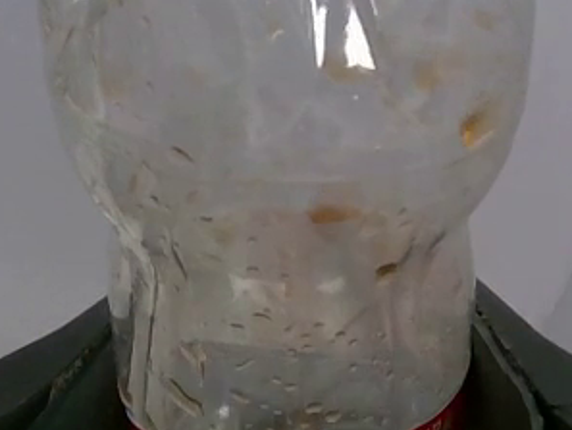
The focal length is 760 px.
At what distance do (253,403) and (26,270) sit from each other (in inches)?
24.04

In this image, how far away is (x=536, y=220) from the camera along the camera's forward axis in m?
0.687

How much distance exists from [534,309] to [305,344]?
2.269 feet

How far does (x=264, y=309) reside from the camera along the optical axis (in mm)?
99

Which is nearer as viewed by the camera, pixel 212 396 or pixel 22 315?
pixel 212 396

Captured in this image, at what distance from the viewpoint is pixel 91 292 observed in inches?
26.98

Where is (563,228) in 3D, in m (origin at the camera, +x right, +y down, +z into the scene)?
(0.261, 0.013, 0.693)

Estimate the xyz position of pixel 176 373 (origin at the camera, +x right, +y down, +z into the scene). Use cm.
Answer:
(-1.4, 2.1, 10.2)

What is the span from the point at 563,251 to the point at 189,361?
2.191ft

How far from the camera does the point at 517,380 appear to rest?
0.090 metres

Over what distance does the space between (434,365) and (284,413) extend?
2.4 cm

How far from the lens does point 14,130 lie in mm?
605

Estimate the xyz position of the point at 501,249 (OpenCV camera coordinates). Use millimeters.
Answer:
(204, 33, 700)

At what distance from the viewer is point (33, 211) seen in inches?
25.25

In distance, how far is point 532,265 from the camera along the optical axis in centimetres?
71.2

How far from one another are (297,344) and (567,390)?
0.034 m

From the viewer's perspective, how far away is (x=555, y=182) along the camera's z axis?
2.188 feet

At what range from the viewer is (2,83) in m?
0.586

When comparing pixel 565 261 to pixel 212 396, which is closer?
pixel 212 396
